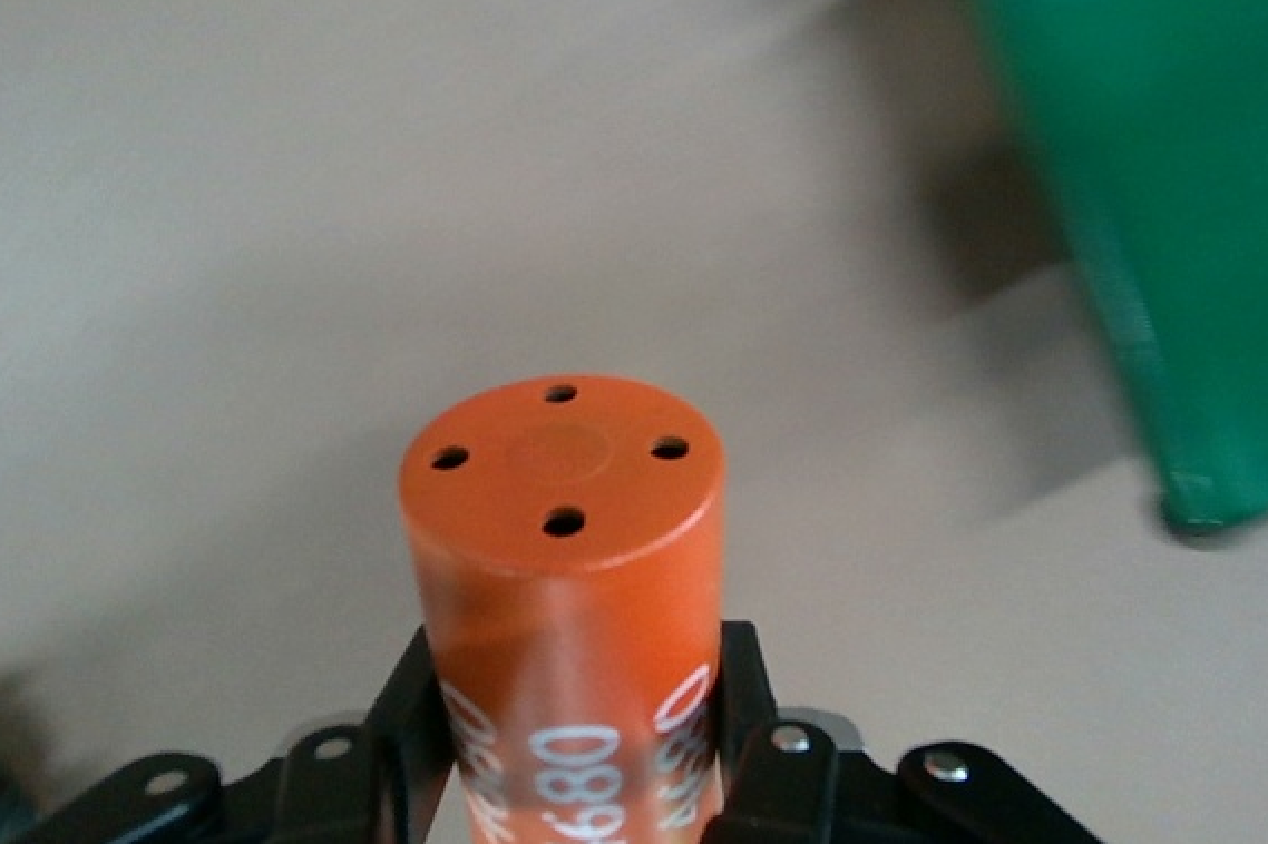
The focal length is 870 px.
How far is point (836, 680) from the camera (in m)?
0.29
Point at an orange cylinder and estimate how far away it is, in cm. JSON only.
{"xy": [562, 497], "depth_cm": 11.5}
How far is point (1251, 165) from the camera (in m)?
0.17
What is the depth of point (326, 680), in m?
0.27
